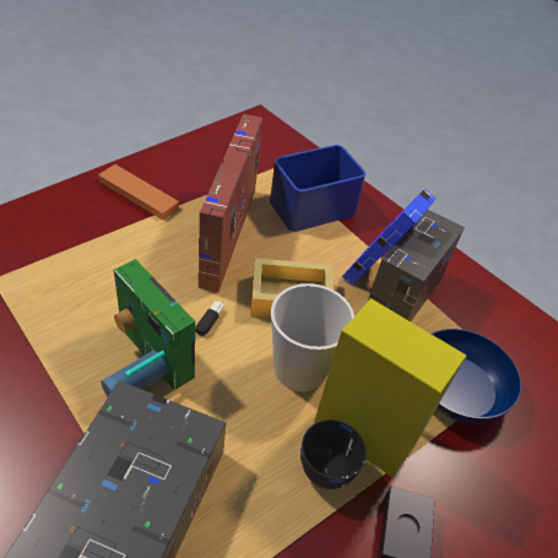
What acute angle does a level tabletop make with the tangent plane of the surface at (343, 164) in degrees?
90°.
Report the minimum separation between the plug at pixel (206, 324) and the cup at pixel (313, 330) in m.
0.081 meters.
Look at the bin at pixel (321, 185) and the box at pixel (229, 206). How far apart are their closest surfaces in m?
0.024 meters.
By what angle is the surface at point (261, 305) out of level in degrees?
89°.
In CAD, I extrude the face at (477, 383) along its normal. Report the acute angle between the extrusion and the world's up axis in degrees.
0°.
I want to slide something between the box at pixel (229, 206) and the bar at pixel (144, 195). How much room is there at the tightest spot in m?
0.066 meters.
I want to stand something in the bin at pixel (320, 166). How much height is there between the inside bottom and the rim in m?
0.067 meters.
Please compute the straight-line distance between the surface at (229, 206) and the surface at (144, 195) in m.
0.198 meters.
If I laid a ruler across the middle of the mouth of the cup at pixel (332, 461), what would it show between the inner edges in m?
0.058 meters.
